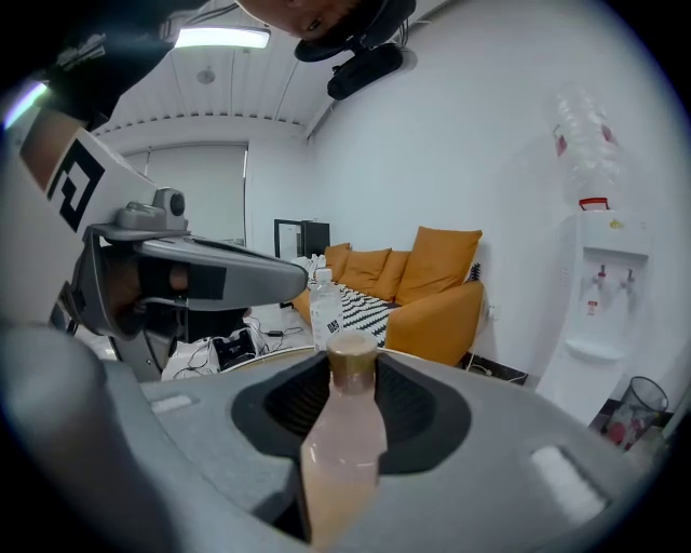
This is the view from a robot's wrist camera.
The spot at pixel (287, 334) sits 1.38 meters from the camera.
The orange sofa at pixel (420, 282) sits 0.86 meters from the camera.
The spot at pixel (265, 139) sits 2.18 meters from the camera.
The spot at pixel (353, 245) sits 1.79 meters from the camera.
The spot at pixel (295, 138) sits 2.43 meters from the camera.
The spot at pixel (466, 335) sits 0.70 meters from the camera.
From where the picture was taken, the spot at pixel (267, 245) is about 2.51 meters away.
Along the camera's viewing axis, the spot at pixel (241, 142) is 2.09 meters out.
